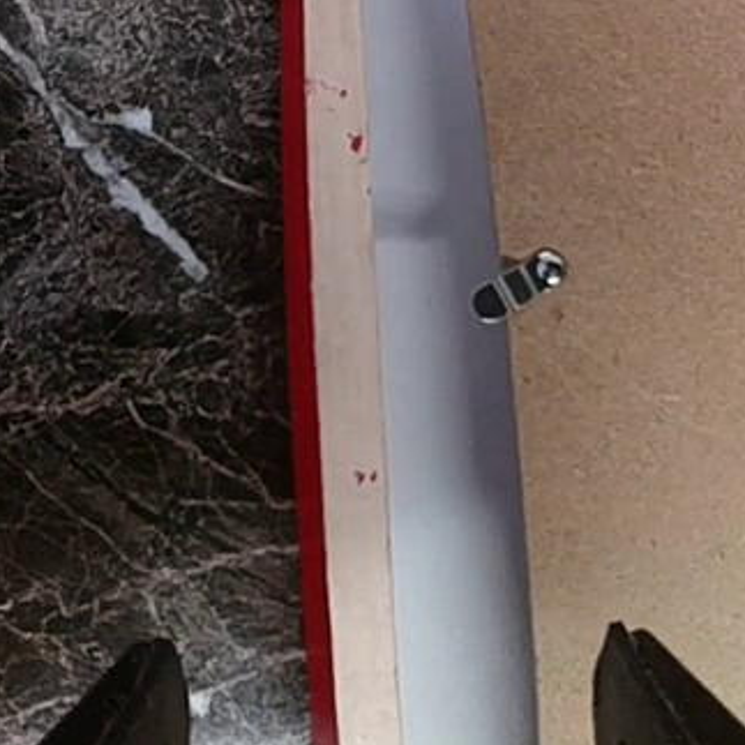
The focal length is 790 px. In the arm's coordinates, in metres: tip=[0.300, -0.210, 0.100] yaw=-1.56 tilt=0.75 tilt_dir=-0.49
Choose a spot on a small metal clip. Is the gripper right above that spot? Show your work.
Small metal clip: at (540, 273)
Where the gripper would land: (235, 571)
Offset right in the picture ~ 0.054 m
Offset up in the picture ~ 0.064 m
Picture right, in the arm's axes = (cos(yaw), sin(yaw)) = (cos(-1.56), sin(-1.56)) = (0.011, -1.000)
Picture up, in the arm's axes = (-sin(yaw), cos(yaw)) = (1.000, 0.011)
Move = offset right * picture right + offset up * picture up = 0.054 * (0.011, -1.000) + 0.064 * (1.000, 0.011) = (0.065, -0.053) m
Goal = tip + move = (0.300, -0.210) + (0.065, -0.053) = (0.365, -0.263) m
Distance to move = sqrt(0.065**2 + (-0.053)**2) = 0.084 m
Lined up (within 0.02 m)? 0.084 >= 0.02, so no
